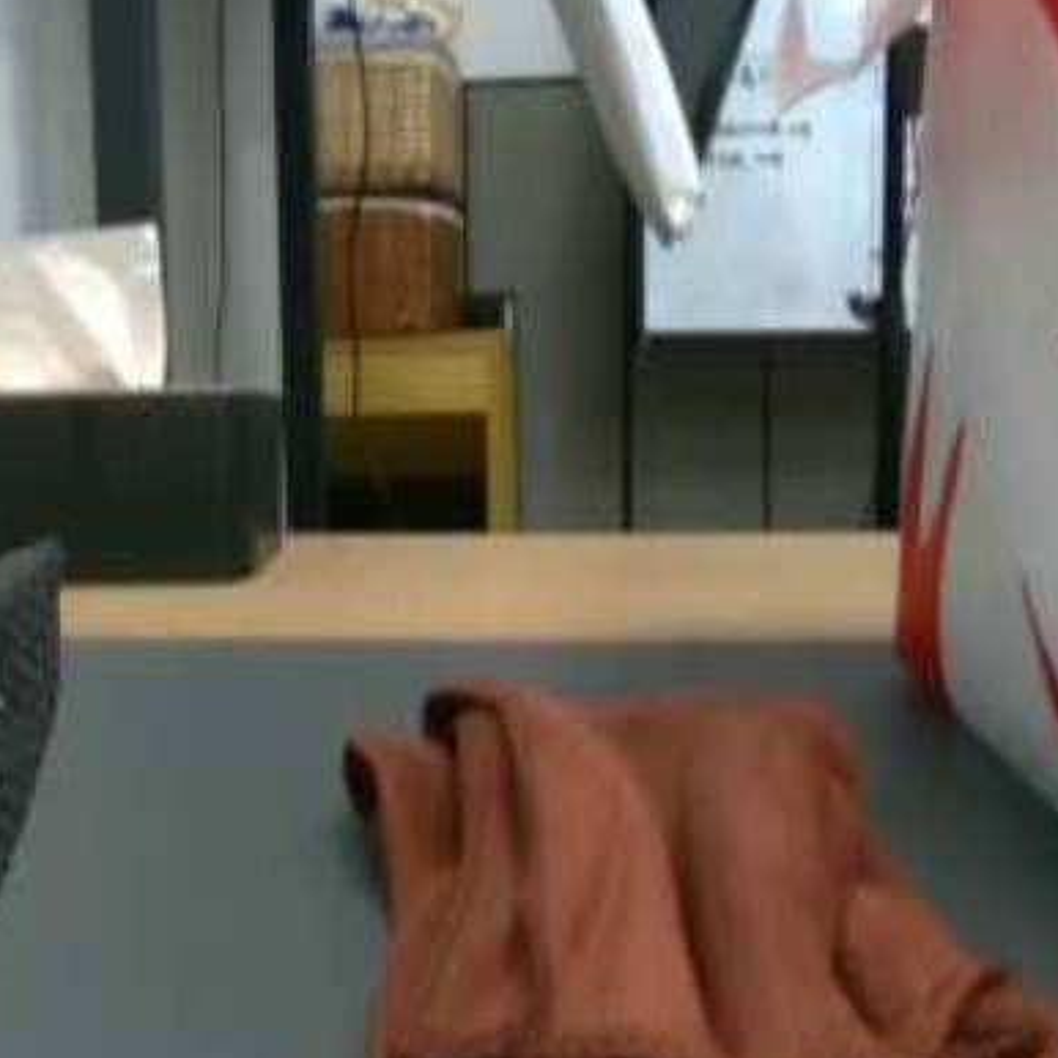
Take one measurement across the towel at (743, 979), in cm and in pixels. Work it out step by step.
Actual size ≈ 13.3 cm
Edges: (386, 958), (1040, 997)
Size in the image = sqrt((1040 - 386)^2 + (997 - 958)^2) = 655 px
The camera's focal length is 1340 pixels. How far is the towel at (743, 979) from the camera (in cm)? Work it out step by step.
Depth = focal length * actual size / size in the image = 1340 * 13.3 / 655 = 27.2 cm
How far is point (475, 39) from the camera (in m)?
2.683
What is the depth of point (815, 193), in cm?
229.1
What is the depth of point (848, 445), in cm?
263.0
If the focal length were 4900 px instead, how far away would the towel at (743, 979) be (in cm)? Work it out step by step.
Depth = focal length * actual size / size in the image = 4900 * 13.3 / 655 = 99.5 cm
